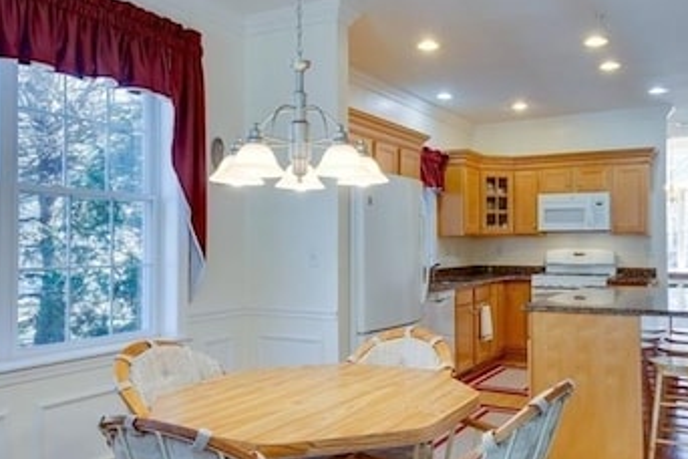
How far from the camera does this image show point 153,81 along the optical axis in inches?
133

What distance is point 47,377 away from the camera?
120 inches

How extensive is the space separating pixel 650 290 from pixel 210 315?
323 cm

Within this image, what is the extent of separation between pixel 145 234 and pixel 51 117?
785 mm

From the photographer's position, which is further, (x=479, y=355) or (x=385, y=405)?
(x=479, y=355)

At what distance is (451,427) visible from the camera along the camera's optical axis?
196 cm

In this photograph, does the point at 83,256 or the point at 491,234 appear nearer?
the point at 83,256

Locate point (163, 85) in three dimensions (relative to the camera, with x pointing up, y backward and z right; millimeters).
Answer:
(766, -3427, -934)

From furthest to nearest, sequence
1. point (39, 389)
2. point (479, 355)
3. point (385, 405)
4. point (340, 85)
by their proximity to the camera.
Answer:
point (479, 355)
point (340, 85)
point (39, 389)
point (385, 405)

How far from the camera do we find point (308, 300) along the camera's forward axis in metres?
3.86

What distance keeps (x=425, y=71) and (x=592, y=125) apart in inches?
108

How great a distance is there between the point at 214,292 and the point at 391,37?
2.09m

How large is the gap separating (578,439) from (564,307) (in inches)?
30.2

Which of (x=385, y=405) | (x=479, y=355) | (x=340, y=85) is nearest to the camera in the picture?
(x=385, y=405)

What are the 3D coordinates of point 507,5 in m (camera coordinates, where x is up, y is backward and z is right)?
(1.36, -3.65, 1.00)

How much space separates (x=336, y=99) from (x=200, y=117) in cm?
78

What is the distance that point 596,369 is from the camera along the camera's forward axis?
3466 mm

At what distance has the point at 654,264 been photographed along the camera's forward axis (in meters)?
6.40

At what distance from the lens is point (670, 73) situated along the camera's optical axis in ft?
16.7

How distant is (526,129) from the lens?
7.27 metres

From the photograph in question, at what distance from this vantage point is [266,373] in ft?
8.88

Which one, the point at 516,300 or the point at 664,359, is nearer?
the point at 664,359

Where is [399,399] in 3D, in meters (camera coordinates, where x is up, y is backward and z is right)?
(-0.59, -2.17, 0.20)
